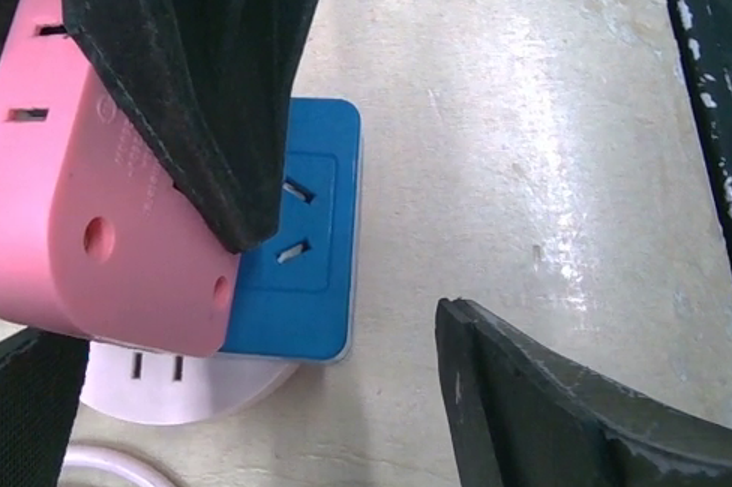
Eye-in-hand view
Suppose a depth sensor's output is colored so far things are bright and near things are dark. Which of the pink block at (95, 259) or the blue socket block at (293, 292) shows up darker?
the pink block

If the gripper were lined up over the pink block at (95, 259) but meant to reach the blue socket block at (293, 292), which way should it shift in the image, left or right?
right

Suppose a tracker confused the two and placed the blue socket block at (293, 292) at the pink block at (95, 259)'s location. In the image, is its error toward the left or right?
left

